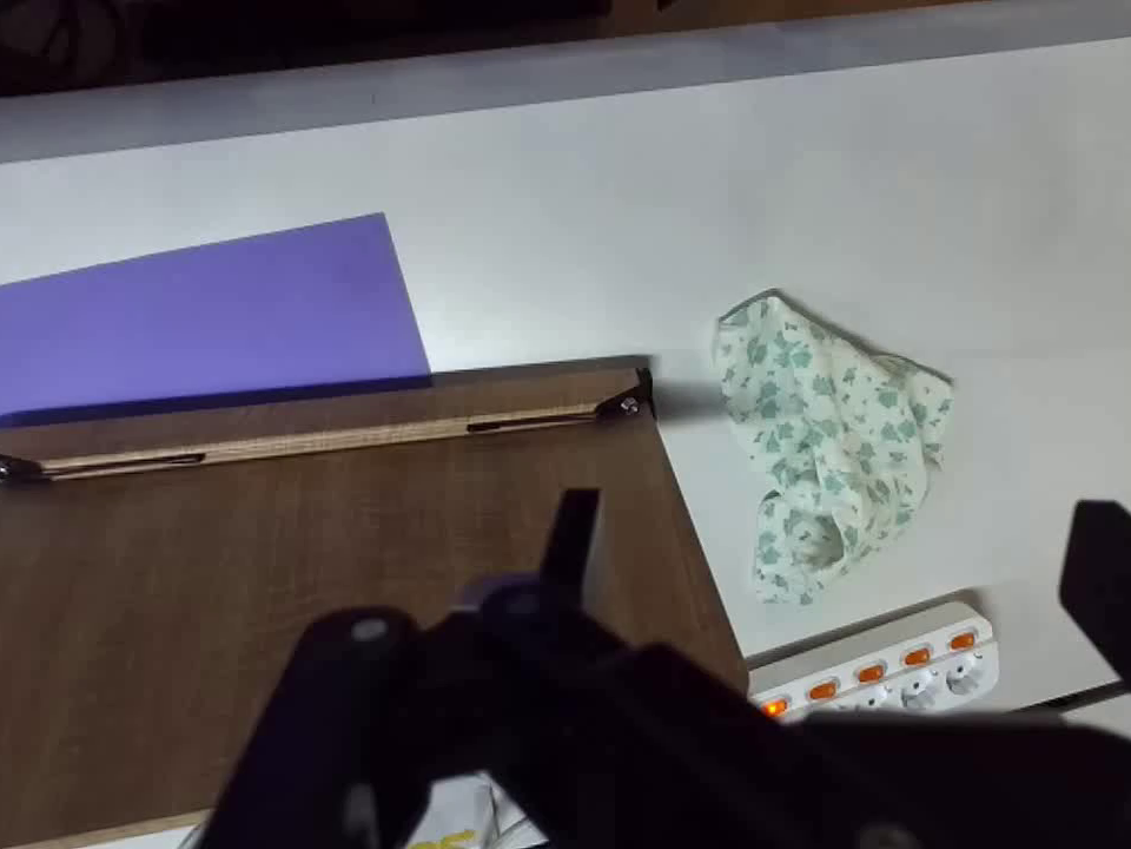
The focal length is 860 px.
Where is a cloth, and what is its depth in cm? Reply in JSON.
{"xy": [837, 408], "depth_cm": 61.5}
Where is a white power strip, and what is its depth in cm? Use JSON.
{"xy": [920, 664], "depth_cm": 72.2}
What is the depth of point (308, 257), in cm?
54.1
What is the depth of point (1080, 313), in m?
0.692
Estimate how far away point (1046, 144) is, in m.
0.639
